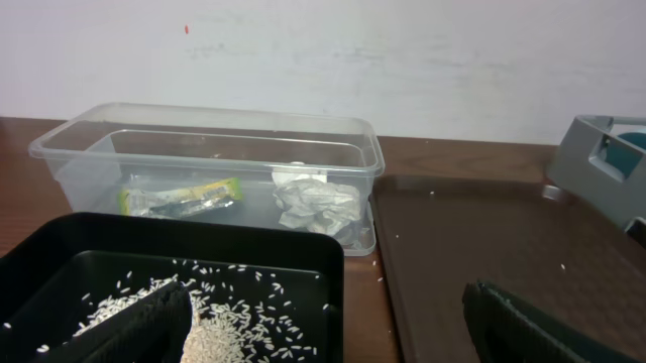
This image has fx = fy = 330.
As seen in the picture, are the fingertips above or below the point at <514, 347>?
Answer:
In the picture, the fingertips are above the point at <514, 347>.
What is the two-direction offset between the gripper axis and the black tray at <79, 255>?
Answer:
To line the gripper up with the black tray at <79, 255> in its own frame, it should move 238 millimeters to the left and 130 millimeters down.
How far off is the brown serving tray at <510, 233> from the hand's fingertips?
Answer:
The gap is 372 millimeters.
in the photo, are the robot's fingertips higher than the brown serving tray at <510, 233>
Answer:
No.
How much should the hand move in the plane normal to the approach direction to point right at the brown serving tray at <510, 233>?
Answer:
You'd move 222 millimeters to the right and 156 millimeters down.
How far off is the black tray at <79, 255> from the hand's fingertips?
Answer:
The gap is 324 millimeters.
